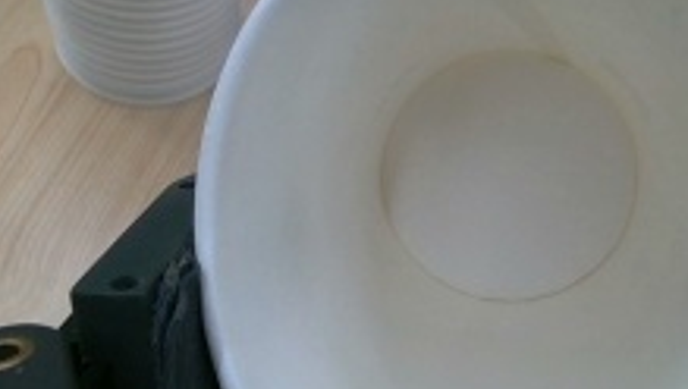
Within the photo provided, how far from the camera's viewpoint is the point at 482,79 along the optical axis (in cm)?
11.7

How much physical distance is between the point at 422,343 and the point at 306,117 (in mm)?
41

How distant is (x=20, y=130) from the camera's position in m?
0.267

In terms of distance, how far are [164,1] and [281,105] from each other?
169mm

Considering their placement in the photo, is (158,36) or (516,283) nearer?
(516,283)

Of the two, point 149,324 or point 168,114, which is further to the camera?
point 168,114

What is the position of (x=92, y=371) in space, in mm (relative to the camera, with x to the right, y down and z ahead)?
(-25, 18, 72)

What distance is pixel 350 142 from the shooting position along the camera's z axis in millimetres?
108

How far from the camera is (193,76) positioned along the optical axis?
0.276m

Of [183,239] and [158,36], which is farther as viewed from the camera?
[158,36]

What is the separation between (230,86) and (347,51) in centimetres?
2.0

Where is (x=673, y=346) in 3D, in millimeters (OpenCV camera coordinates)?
(45, 21, 88)

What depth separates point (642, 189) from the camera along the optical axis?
11.0 cm

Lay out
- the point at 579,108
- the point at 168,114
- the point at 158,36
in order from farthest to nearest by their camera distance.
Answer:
the point at 168,114 > the point at 158,36 > the point at 579,108

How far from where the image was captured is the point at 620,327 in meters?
0.098

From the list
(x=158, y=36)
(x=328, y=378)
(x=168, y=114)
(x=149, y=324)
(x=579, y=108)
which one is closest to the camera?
(x=149, y=324)

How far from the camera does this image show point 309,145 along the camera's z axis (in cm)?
9.5

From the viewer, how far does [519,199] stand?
0.122m

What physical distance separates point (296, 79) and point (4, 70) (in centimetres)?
23.3

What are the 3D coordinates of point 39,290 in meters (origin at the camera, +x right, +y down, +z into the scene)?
(-0.101, 0.032, 0.237)

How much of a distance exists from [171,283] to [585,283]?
7.5cm

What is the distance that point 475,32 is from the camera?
0.349 feet
